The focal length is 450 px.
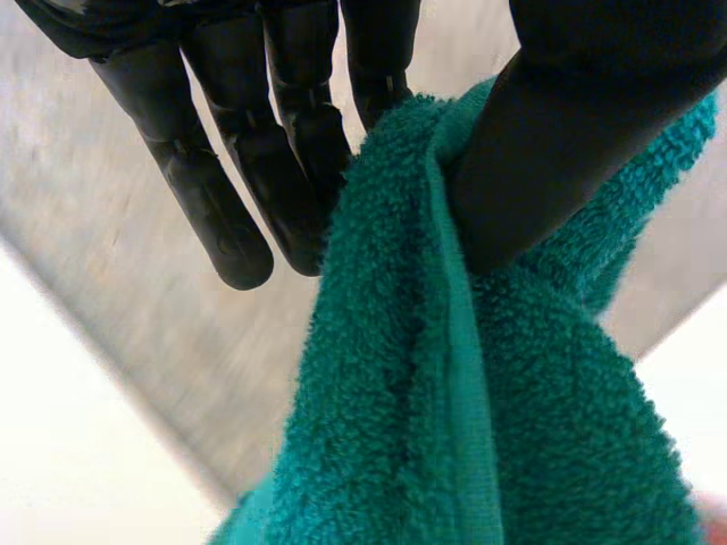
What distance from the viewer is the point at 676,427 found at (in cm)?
43.2

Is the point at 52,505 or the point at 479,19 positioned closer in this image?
the point at 52,505

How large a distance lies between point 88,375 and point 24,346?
83mm

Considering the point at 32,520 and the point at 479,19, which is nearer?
the point at 32,520

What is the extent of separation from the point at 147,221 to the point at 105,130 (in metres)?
0.131

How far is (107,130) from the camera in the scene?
1.857 ft

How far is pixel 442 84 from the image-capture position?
579mm

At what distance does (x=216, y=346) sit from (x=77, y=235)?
226 mm

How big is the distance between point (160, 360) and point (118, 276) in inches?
4.68

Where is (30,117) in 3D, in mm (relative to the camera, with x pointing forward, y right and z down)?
(564, -427, -203)

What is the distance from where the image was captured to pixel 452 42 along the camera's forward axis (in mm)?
581

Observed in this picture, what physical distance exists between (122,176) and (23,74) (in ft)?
0.602

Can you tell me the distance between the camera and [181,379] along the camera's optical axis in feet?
1.831

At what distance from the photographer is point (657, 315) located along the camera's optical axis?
57.4 centimetres

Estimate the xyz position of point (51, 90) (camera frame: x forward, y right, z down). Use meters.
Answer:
(0.566, -0.401, -0.239)

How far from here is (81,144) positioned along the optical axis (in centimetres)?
56.4

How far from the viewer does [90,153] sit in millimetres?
564

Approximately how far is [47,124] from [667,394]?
2.651ft

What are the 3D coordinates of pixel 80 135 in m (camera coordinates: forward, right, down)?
(0.565, -0.364, -0.180)

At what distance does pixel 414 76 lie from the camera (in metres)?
0.578
